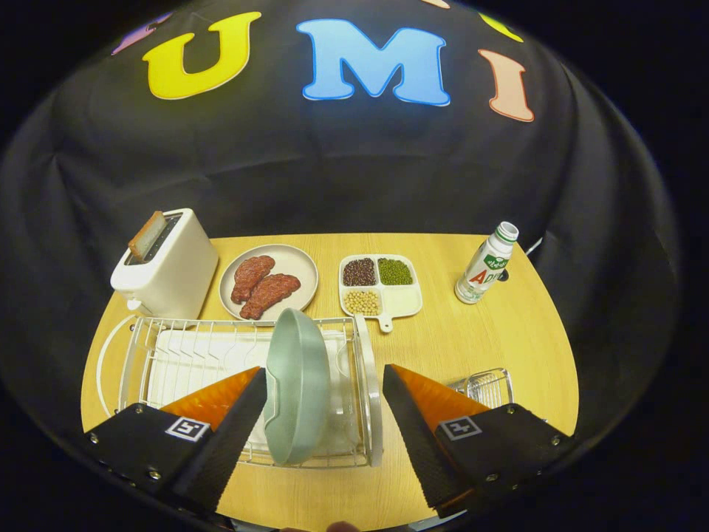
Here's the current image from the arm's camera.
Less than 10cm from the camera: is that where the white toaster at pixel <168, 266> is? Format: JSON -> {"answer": false}
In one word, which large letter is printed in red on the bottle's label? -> A
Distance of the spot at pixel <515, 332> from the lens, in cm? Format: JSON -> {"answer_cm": 40.3}
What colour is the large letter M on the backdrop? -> Light blue
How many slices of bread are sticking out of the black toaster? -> The toaster is white, not black, and one slice is sticking out of it.
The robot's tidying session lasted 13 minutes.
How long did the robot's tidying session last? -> 13 minutes
